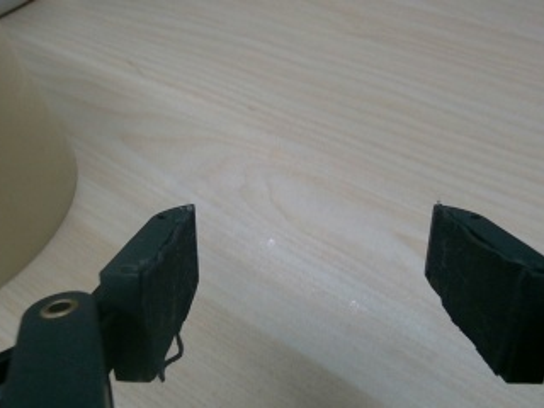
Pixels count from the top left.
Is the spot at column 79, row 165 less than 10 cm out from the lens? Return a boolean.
False
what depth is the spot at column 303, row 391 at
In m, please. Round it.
Looks like 0.13 m.
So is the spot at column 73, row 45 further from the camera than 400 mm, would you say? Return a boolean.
False
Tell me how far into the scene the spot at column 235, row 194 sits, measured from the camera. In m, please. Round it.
Somewhere near 0.18 m.
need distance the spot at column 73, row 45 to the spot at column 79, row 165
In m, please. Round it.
Close to 0.13 m.
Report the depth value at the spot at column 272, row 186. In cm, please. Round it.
Approximately 19 cm.
